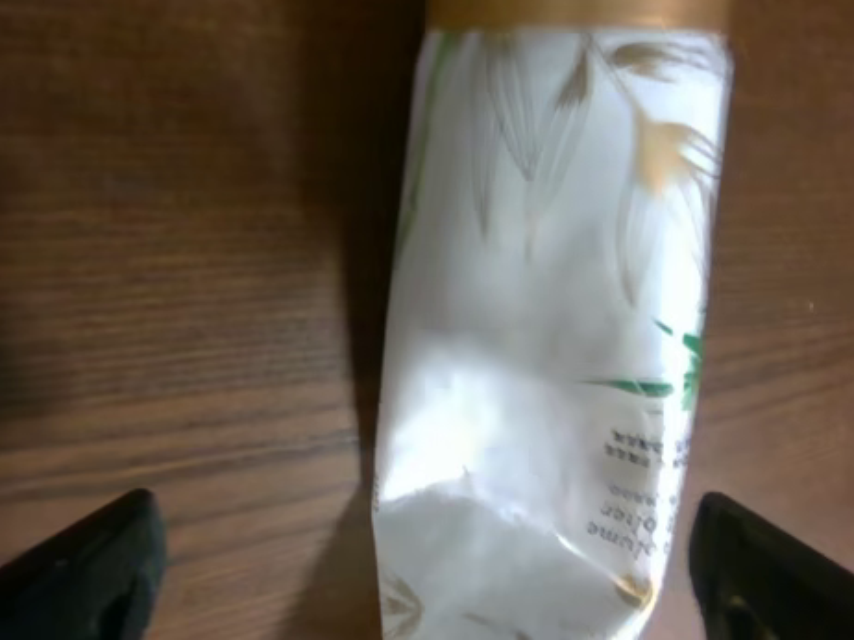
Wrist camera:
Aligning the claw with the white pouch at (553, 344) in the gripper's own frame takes 23 mm right and 22 mm up.
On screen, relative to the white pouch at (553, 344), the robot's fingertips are lower.
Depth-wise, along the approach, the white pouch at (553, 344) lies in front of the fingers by 19 mm.
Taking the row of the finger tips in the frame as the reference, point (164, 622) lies below it.
